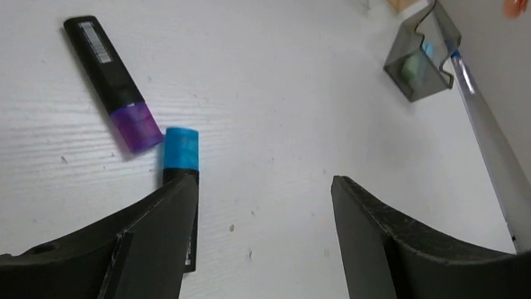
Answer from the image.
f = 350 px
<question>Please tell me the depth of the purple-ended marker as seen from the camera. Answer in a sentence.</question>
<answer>The picture puts the purple-ended marker at a depth of 246 mm.</answer>
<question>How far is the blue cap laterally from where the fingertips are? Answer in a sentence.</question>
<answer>Compared with the fingertips, the blue cap sits off to the side by 66 mm left.</answer>
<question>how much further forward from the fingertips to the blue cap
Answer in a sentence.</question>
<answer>The axial distance from the jaws to the blue cap is 88 mm.</answer>
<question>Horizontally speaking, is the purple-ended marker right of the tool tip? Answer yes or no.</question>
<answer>no</answer>
